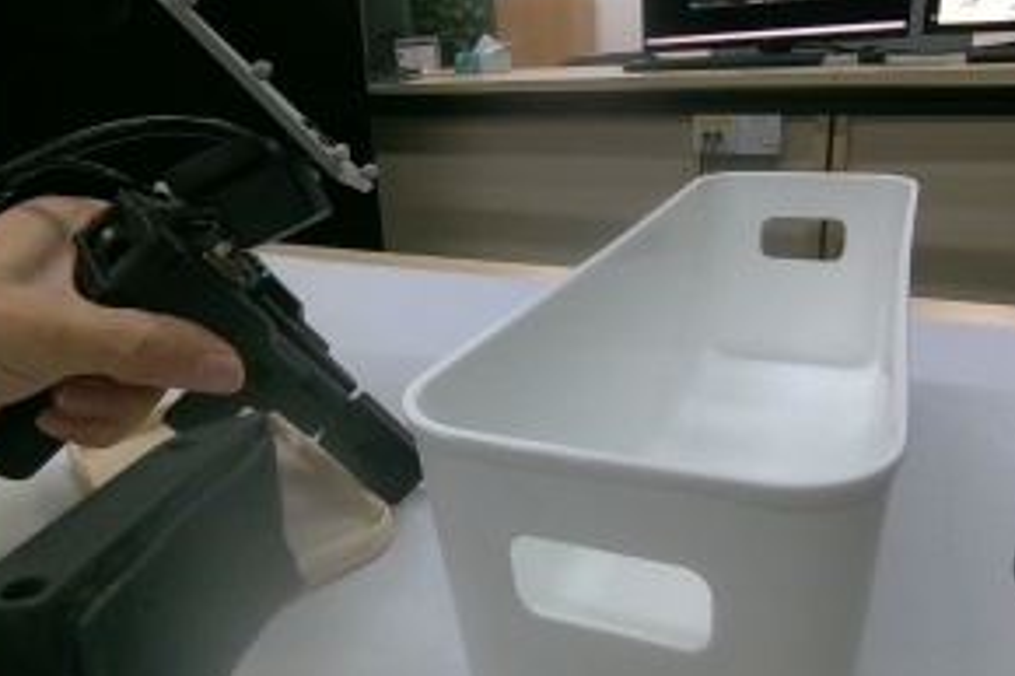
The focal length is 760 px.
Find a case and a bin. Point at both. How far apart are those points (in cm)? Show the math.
Case: at (337, 516), depth: about 29.4 cm
Bin: at (663, 495), depth: about 13.2 cm
Difference in the image plane: about 11.2 cm
Depth difference = 29.4 - 13.2 = 16.2 cm
Straight-line distance = sqrt(difference in the image plane^2 + depth difference^2) = sqrt(11.2^2 + 16.2^2) = 19.7 cm
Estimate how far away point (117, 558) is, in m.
0.062
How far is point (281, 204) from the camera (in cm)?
25.3
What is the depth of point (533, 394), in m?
0.216
